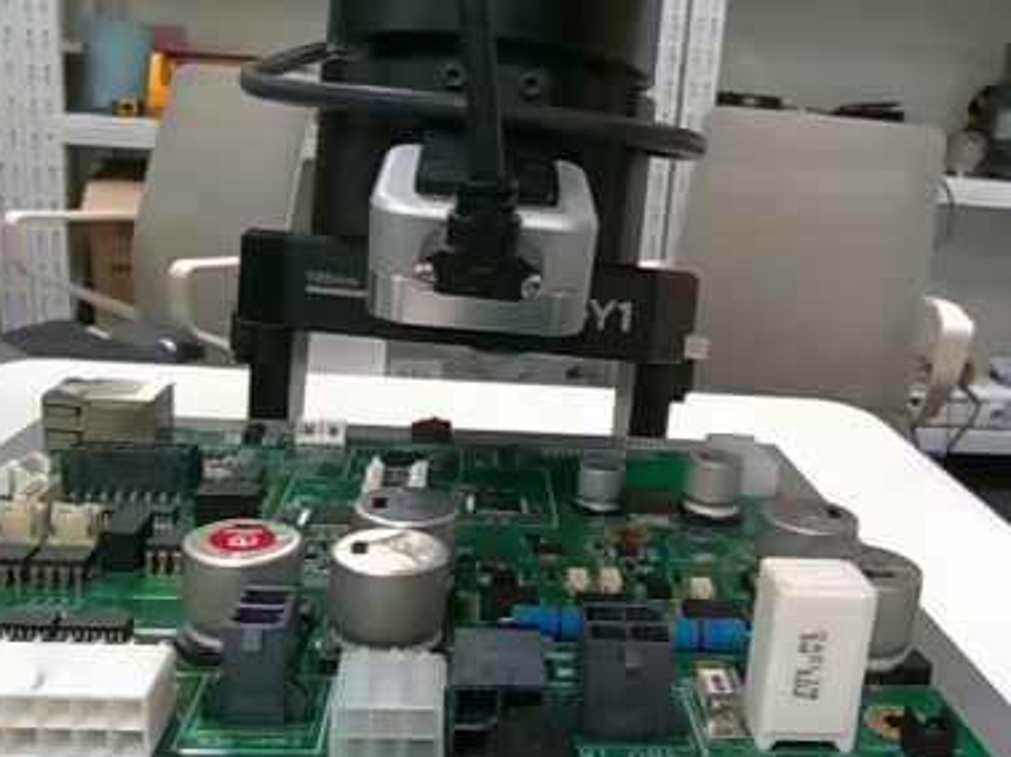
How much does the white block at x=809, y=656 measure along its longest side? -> 2.5 centimeters
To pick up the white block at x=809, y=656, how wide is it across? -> 1.6 centimeters
